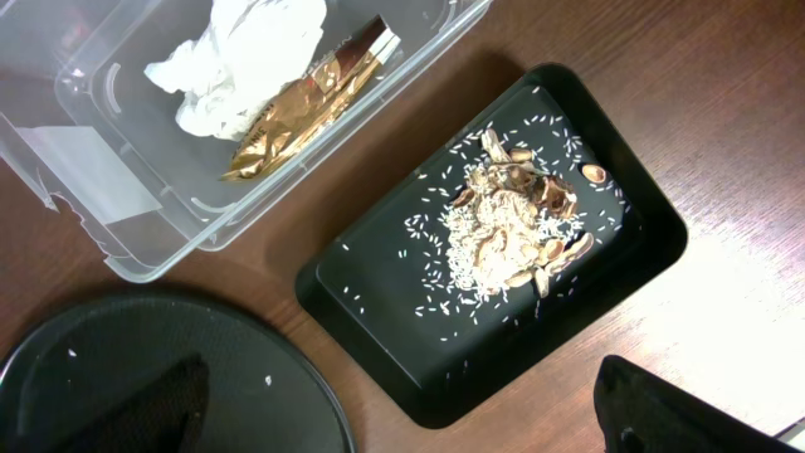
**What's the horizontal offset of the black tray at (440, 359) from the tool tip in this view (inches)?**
right by 1.5in

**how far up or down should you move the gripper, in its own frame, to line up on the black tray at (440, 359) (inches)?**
down by 7.9in

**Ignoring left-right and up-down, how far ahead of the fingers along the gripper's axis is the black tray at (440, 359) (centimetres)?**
around 22.4cm

